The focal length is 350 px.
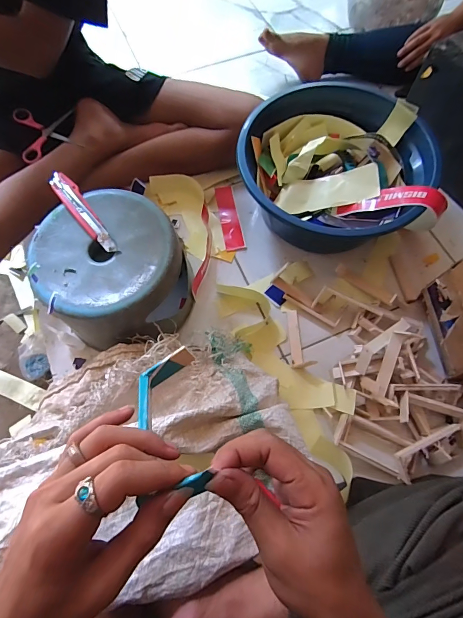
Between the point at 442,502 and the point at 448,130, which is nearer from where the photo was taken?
the point at 442,502

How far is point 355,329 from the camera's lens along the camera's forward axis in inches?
24.84

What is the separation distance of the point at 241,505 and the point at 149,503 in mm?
57

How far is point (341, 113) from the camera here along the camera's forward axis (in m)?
0.697

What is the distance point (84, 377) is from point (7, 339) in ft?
1.086

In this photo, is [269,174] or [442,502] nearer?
[442,502]

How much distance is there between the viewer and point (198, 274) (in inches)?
25.89

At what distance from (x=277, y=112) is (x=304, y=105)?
0.063m

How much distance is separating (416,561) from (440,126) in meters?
0.717

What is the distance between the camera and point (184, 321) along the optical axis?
2.149 ft

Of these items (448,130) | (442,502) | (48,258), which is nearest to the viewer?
(442,502)

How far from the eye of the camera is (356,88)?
2.196ft

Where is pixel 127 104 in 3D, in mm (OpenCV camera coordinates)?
(-214, -422, 716)

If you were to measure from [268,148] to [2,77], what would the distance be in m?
0.514

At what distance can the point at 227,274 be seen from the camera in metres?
0.691

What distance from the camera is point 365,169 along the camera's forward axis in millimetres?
636

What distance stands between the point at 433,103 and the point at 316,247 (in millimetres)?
343

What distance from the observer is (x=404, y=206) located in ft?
1.940

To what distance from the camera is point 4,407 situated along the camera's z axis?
2.372ft

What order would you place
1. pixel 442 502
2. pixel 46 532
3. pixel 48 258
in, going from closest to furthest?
1. pixel 46 532
2. pixel 442 502
3. pixel 48 258

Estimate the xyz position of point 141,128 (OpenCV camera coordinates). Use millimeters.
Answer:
(-188, -378, 729)

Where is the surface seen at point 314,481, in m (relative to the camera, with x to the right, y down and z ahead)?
(0.053, 0.109, 0.219)

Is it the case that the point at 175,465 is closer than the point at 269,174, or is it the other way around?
the point at 175,465
